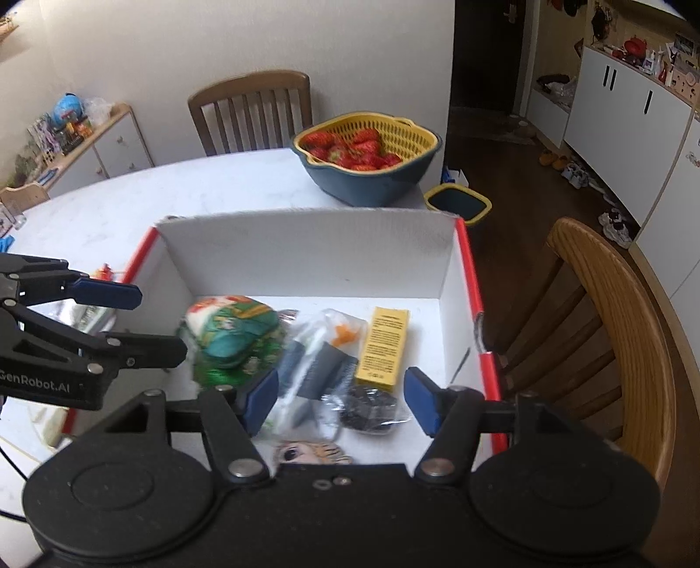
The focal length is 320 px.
Operator: Estimate the distance between the camera and the point at <268, 46>. (Unit: cm) Return JSON.
Robot: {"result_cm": 88.8}
Operator: Estimate the distance between the camera and the carton @ <383, 347>. (Unit: cm) Return JSON.
Robot: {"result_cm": 26.6}
Operator: Estimate the distance between the camera and the small bin @ <457, 201>. (Unit: cm) Return JSON.
Robot: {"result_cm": 121.2}
Operator: Estimate the distance between the camera and the dark packet @ <367, 403>. (Unit: cm) Return JSON.
Robot: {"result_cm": 23.6}
Operator: Estimate the distance between the camera and the pouch @ <231, 331>. (Unit: cm) Return JSON.
Robot: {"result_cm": 21.2}
